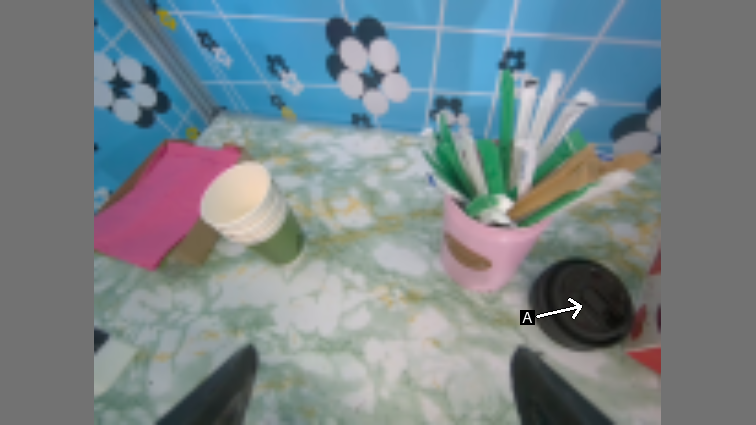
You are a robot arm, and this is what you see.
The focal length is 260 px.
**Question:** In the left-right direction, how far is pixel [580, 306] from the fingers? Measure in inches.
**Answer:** Right by 8.8 in.

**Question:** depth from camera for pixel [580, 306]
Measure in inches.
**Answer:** 11.4 in.

